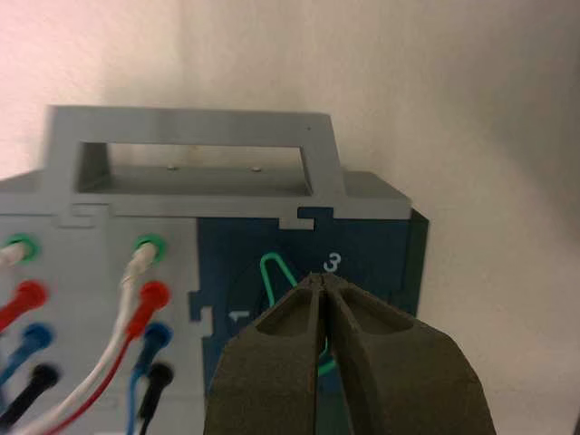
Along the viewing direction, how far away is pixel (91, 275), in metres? Close to 0.185 m.
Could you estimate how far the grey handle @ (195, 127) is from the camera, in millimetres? Looks like 171 mm.
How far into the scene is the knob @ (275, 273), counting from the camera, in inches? 7.5 in, roughly.
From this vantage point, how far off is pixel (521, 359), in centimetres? It's 32.1 cm away.
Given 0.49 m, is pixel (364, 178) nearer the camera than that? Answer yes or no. Yes.
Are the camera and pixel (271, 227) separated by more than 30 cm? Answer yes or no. No.
